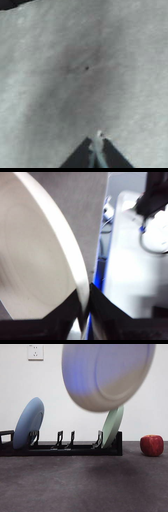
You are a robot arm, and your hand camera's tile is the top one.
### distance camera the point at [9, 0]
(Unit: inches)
19.0 in.

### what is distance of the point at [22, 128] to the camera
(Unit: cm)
40.6 cm.

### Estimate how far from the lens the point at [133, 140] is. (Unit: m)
0.325 m.

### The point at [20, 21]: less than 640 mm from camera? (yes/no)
Yes.

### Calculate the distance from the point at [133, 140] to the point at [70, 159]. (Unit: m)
0.224 m.

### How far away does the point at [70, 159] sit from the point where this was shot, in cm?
10.9 cm.

